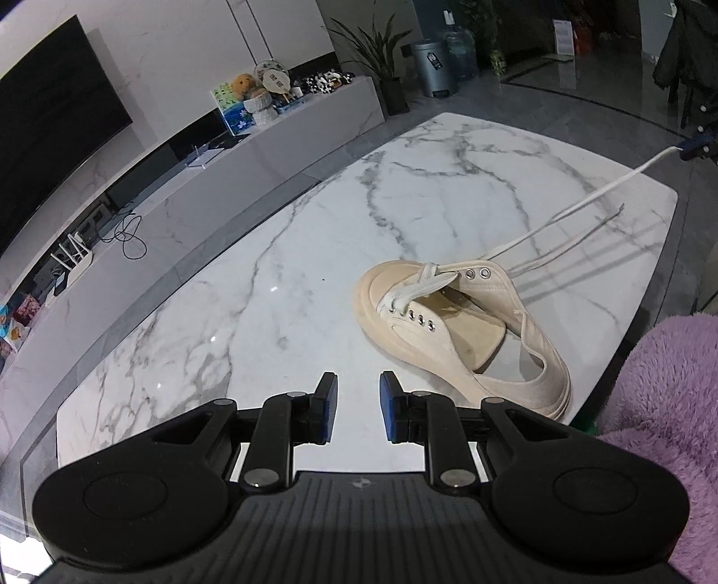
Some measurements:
### Along the camera's optical axis, how much farther is the surface at (102, 319) than the marble bench near (269, 279), in metres? Reply in plain English.
The surface at (102, 319) sits deeper in the scene than the marble bench near (269, 279), by 0.790m.

### Is the distance from the camera to the surface at (339, 115) smaller than the distance from the camera to the surface at (289, 289)?
Nope.

### Which is nearer to the camera, would you say: the surface at (176, 377) or the surface at (299, 213)? Reply in plain English.
Measured from the camera, the closer of the surface at (176, 377) and the surface at (299, 213) is the surface at (176, 377).

